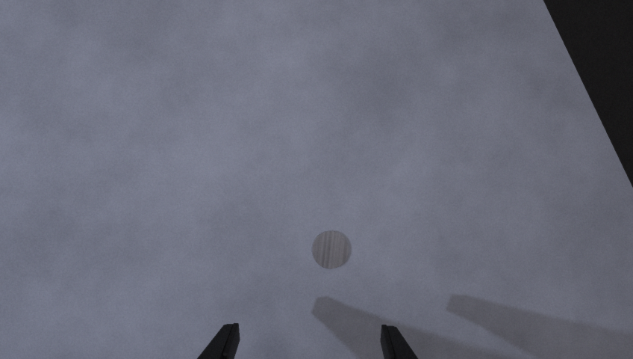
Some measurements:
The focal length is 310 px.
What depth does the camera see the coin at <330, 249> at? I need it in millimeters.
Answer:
The coin at <330, 249> sits about 171 mm away.
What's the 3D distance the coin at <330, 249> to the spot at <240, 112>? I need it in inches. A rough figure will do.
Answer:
About 4 in apart.
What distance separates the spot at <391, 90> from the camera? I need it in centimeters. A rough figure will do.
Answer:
18 cm from the camera.
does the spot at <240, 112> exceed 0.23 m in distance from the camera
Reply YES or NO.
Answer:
NO
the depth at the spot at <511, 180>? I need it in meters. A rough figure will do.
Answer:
I'd say 0.19 m.
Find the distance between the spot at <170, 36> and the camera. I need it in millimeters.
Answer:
Estimated at 176 mm.
